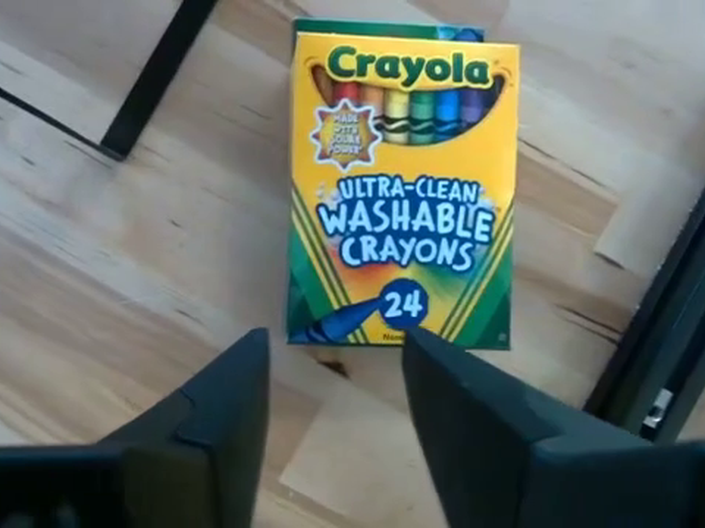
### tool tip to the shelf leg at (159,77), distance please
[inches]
5.1

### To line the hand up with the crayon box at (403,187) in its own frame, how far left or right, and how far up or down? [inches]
0.9 right, then 1.0 up

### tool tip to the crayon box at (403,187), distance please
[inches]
2.5

